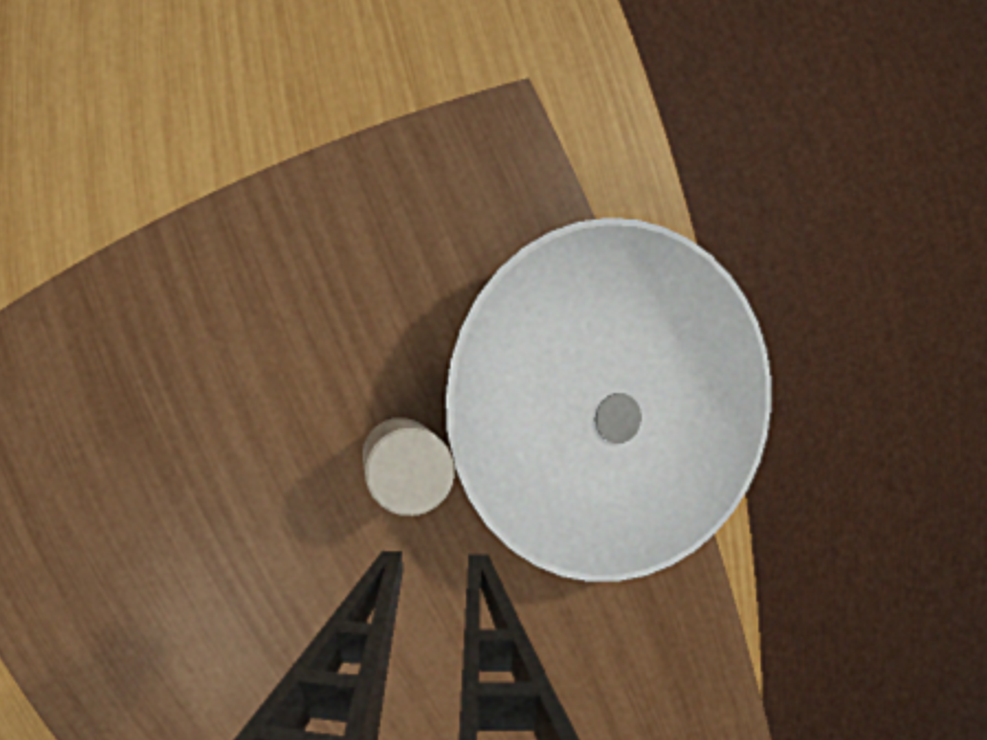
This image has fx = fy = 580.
[request] I'm teleoperating. How do I nudge the gripper in its own frame to get to pixel [407, 183]? Give it in m. Reply in plain English.
[reply] Seen from the gripper's frame, the fingertips reach pixel [407, 183] by moving 0.026 m left, 0.068 m up and 0.169 m forward.
[request] How much more forward travel do the fingers need to be level with the bowl at [588, 350]? Give it in m. Reply in plain English.
[reply] The fingertips would draw even with the bowl at [588, 350] after a forward move of 0.155 m.
[request] How far should the hand move laterally to line up with the coin at [618, 418]? Give it in m. Reply in plain English.
[reply] The left-right offset of the coin at [618, 418] with respect to the end effector is 0.074 m right.
[request] if the hand moves 0.26 m straight ahead, does it still fall short of the coin at [618, 418]
[reply] No.
[request] Which side would I find the cylinder at [407, 466] on relative to my fingers, left or right? Reply in plain English.
[reply] In this image, the cylinder at [407, 466] sits on the gripper's left.
[request] Find the offset of pixel [49, 640] from the fingertip point, expressed in the gripper frame. Give it in m. Reply in plain English.
[reply] Using the gripper's own axes, the move from the fingertips to pixel [49, 640] is 0.210 m left, 0.119 m down and 0.042 m forward.
[request] Is the gripper going to be short of the cylinder at [407, 466] even after moving 0.1 m in the direction it points?
[reply] No.
